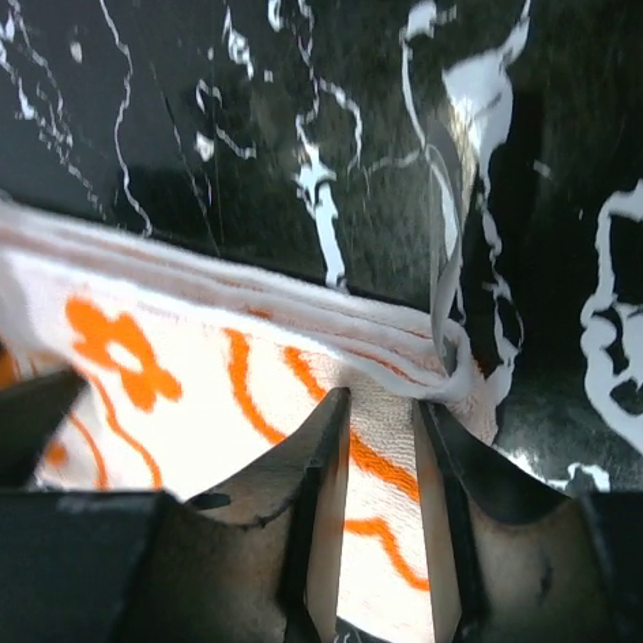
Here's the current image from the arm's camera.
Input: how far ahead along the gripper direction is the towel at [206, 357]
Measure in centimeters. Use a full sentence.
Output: Moving straight along its axis, the tool tip reaches the level of the towel at [206, 357] after 2.2 centimeters.
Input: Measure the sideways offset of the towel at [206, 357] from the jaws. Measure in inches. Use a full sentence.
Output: I need to move sideways to line up with the towel at [206, 357], and the move is 2.2 inches left.
